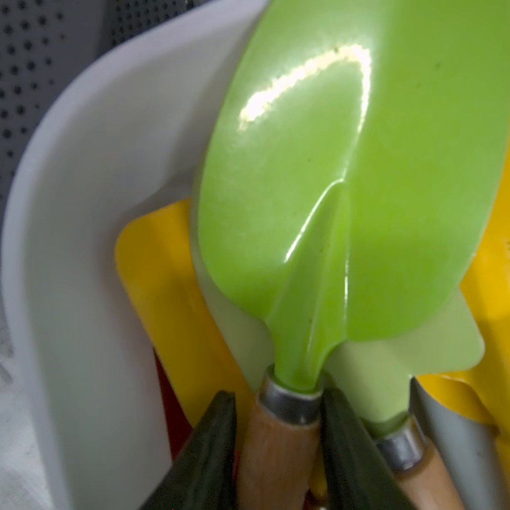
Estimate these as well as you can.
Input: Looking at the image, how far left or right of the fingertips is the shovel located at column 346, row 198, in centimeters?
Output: For the shovel located at column 346, row 198: 1.8 centimeters right.
